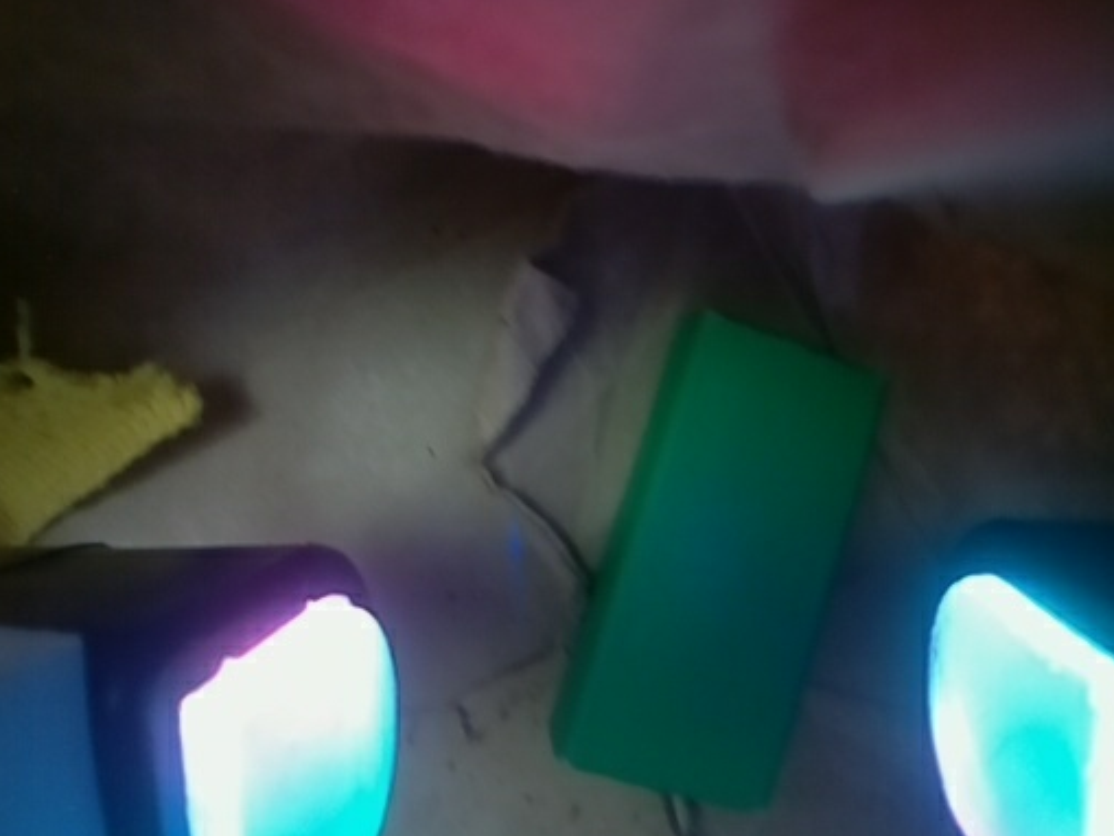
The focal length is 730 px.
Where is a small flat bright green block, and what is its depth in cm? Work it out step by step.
Location: (723, 561)
Edges: (652, 789), (790, 341)
Size in the image = sqrt((790 - 652)^2 + (789 - 341)^2) = 469 px
Real size ≈ 6.2 cm
Distance = focal length * real size / size in the image = 730 * 6.2 / 469 = 9.7 cm
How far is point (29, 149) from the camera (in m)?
0.106
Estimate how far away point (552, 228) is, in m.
0.113
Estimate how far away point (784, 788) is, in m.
0.109
